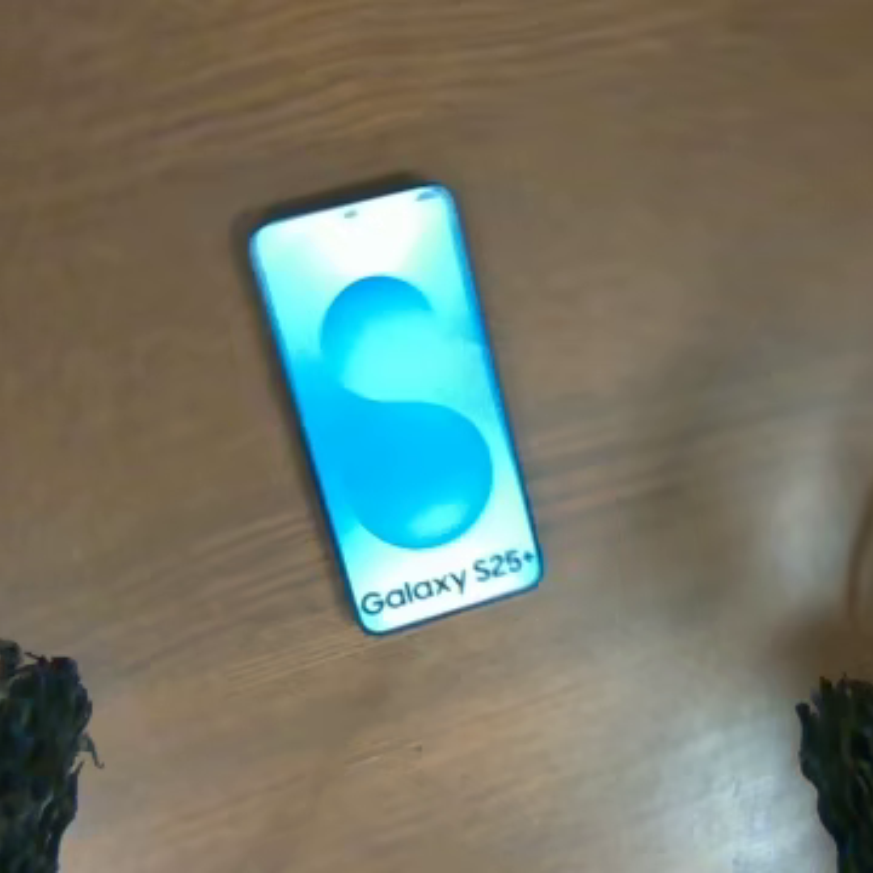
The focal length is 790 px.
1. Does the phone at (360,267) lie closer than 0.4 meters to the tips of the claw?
Yes.
